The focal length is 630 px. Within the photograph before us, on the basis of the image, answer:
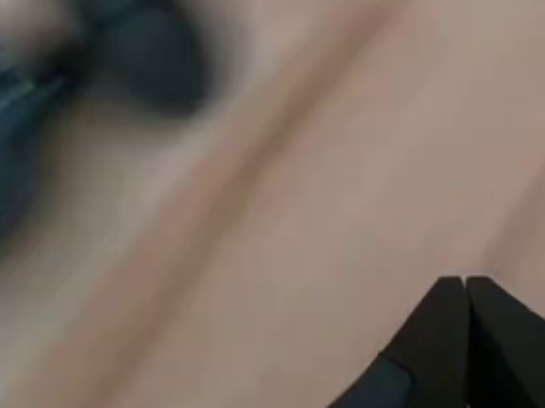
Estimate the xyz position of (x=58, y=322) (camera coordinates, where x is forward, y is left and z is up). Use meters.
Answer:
(0.204, 0.062, -0.035)

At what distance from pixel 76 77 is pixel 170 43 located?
31 millimetres

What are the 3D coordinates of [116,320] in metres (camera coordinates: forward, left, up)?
(0.201, 0.045, -0.035)

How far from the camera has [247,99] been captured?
212mm

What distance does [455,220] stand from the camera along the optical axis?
18.7cm

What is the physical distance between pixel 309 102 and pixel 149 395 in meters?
0.101

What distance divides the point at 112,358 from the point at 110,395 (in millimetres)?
10

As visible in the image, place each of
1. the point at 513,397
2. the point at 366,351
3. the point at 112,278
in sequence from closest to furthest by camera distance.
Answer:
the point at 513,397, the point at 366,351, the point at 112,278

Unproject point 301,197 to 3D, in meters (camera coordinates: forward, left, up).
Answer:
(0.199, -0.010, 0.002)

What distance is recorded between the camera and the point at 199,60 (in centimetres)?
21.3

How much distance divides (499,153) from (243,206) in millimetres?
83

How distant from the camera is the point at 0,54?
0.213m

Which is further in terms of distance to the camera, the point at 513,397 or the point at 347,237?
the point at 347,237

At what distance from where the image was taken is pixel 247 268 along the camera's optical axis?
19.7cm

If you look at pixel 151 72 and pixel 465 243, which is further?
pixel 151 72

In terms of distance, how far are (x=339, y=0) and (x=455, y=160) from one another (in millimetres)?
70

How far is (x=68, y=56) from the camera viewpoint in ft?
0.708

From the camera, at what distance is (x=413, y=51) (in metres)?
0.205

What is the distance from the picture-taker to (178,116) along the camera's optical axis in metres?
0.214

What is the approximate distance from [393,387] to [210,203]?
0.144 metres

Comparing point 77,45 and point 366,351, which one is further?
point 77,45

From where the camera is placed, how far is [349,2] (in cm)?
21.4

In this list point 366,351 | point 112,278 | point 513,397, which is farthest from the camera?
point 112,278
